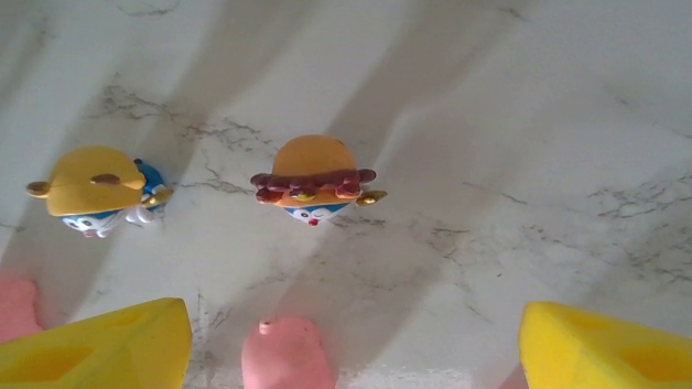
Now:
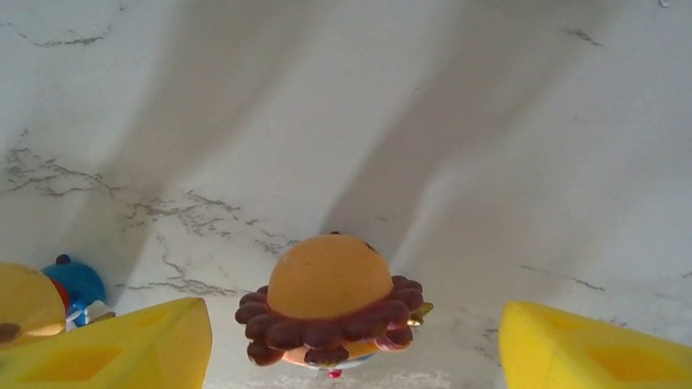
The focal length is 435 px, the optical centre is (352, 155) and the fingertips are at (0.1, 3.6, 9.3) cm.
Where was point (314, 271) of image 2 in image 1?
[300, 149]
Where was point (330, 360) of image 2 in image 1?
[305, 195]
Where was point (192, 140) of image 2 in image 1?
[229, 82]
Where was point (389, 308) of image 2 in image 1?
[347, 172]
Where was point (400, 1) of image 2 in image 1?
out of view
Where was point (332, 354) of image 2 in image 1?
[306, 191]
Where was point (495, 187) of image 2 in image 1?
[445, 123]
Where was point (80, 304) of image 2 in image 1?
[150, 186]
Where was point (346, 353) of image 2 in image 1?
[315, 192]
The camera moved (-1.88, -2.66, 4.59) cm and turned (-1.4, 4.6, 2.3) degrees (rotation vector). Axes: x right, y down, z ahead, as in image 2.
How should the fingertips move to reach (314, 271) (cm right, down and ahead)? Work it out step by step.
Same point in image 1: (300, 149)
Lens distortion: small
Without the rotation = (300, 149) rotated by (1.4, -4.6, -2.3) degrees = (264, 141)
Parallax in y = 141 - 271 = -130 px
Pixels from centre = 141 - 155 = -14 px
Depth = (focal length × move down - pixels from centre × move ahead) / parallax = (435 × (-2.66) - (-14) × 4.59) / (-130) = (-1157.1 - (-64.26)) / (-130) = -1092.84 / (-130) = 8.4 cm
Right of the camera = (x - centre x) × depth / focal length = (314 - 352) × 8.4 / 435 = -0.7 cm
Down from the camera = (y - centre y) × depth / focal length = (271 - 155) × 8.4 / 435 = 2.2 cm
From the fingertips = (right, down, depth) - fingertips = (-0.7, 2.2, 8.4) - (0.1, 3.6, 9.3) = (-0.8, -1.4, -0.9) cm
If I closed now, would that point be between the fingertips? maybe
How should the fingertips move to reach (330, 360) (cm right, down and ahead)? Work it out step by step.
Same point in image 1: (305, 195)
Lens distortion: small
Without the rotation = (305, 195) rotated by (1.4, -4.6, -2.3) degrees = (271, 187)
Parallax in y = 187 - 360 = -173 px
Pixels from centre = 187 - 155 = 32 px
Depth = (focal length × move down - pixels from centre × move ahead) / parallax = (435 × (-2.66) - 32 × 4.59) / (-173) = (-1157.1 - 146.88) / (-173) = -1303.98 / (-173) = 7.5 cm
Right of the camera = (x - centre x) × depth / focal length = (330 - 352) × 7.5 / 435 = -0.4 cm
Down from the camera = (y - centre y) × depth / focal length = (360 - 155) × 7.5 / 435 = 3.5 cm
From the fingertips = (right, down, depth) - fingertips = (-0.4, 3.5, 7.5) - (0.1, 3.6, 9.3) = (-0.5, -0.1, -1.8) cm
If I closed now, would that point be between the fingertips? yes
